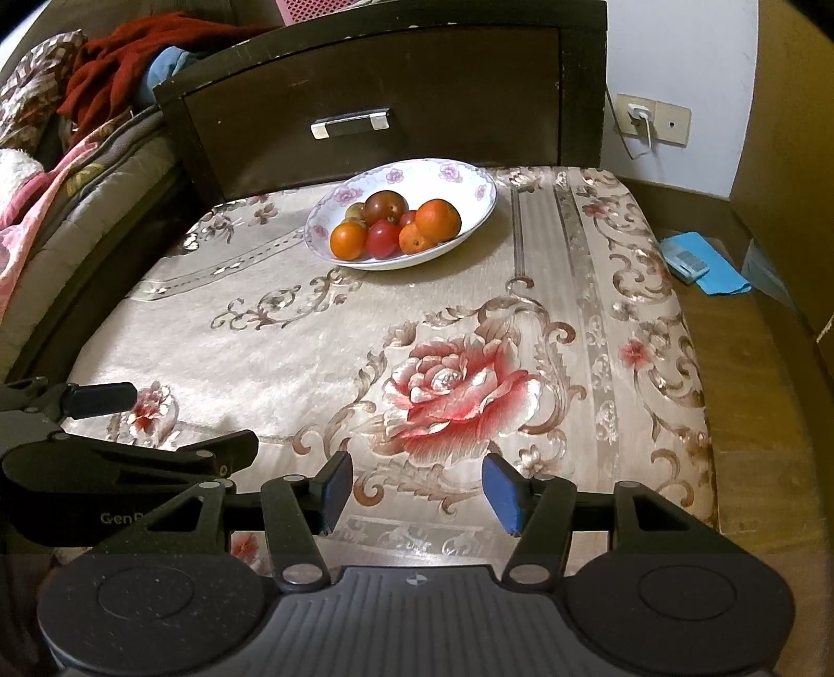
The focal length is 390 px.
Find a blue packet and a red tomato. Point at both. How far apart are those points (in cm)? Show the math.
Blue packet: at (699, 263), depth ≈ 64.5 cm
Red tomato: at (382, 238), depth ≈ 30.8 cm
Offset in the image plane ≈ 64.0 cm
Depth offset = 64.5 - 30.8 = 33.7 cm
Total distance = sqrt(offset in the image plane^2 + depth offset^2) = sqrt(64.0^2 + 33.7^2) = 72.3 cm
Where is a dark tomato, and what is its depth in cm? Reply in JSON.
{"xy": [386, 206], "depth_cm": 32.2}
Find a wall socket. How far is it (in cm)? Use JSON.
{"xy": [639, 117], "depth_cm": 54.7}
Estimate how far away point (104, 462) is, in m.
0.098
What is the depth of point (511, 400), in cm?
23.1
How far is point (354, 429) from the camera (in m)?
0.242
